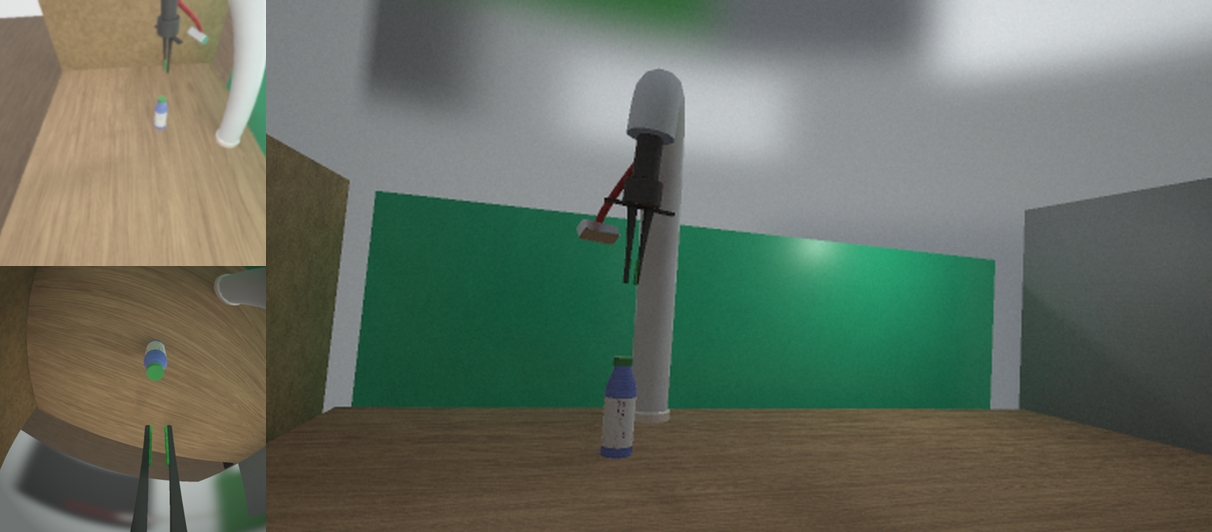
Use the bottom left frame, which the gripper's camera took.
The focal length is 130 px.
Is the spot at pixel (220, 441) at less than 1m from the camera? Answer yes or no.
Yes.

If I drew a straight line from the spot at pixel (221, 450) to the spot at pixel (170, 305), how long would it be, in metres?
0.863m.

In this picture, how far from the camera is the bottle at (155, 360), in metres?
0.220m.

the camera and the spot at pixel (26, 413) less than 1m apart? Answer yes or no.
Yes.

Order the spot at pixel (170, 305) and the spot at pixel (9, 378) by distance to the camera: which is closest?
The spot at pixel (170, 305).

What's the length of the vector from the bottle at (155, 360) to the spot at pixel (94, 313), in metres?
0.230m.

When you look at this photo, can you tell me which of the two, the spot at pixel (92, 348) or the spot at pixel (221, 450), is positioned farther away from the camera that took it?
The spot at pixel (221, 450).

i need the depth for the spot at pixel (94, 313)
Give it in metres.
0.282m.

